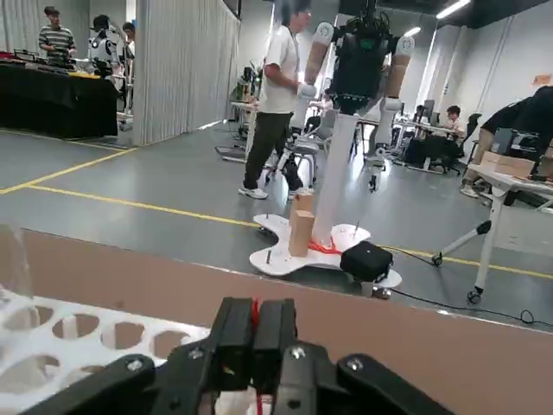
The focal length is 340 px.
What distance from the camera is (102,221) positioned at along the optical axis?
7.295 ft

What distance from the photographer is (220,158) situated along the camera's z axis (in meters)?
4.487

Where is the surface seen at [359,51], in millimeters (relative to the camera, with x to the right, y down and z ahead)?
(404, -800, 1666)

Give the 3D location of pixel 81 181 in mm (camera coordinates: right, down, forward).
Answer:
(-1693, -256, 2845)

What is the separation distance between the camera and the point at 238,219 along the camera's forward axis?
2613 mm

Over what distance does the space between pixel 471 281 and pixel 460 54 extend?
249.94 inches

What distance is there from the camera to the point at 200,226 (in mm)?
2405

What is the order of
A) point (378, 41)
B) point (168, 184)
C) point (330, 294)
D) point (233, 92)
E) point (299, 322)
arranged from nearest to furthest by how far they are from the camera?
point (299, 322) < point (330, 294) < point (378, 41) < point (168, 184) < point (233, 92)

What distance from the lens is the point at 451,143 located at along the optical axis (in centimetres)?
617.3

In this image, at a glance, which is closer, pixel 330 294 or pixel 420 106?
pixel 330 294

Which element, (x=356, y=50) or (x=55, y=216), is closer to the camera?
(x=356, y=50)

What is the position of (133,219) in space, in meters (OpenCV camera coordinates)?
(-1.016, 0.057, 2.325)

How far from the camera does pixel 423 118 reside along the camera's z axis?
6548 mm

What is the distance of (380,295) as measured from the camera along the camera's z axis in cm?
185.0

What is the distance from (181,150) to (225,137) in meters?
1.639

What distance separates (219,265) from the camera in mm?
1926

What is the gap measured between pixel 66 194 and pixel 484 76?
745.6 centimetres

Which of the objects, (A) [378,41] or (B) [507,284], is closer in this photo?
(A) [378,41]

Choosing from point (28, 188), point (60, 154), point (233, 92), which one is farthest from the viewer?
point (233, 92)

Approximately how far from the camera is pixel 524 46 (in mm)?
5840

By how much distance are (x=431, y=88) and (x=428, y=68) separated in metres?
0.396

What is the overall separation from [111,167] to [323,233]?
240.3 cm

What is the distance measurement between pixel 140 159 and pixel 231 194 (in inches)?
54.51
